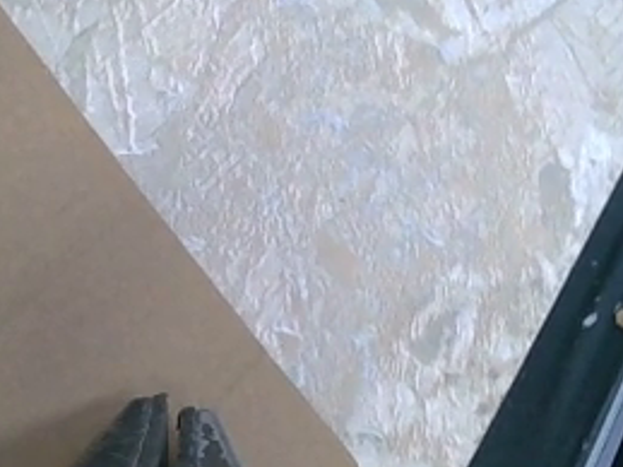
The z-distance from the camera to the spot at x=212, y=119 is 178 mm.
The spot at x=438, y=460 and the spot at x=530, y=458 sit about 48 mm from each other.
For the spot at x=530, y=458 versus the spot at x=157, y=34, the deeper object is the spot at x=530, y=458.
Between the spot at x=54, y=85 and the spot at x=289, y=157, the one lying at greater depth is the spot at x=289, y=157.
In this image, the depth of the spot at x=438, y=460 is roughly 187 mm.
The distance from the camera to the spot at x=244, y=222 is 176 mm.
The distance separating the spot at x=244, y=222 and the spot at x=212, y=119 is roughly 21 mm.
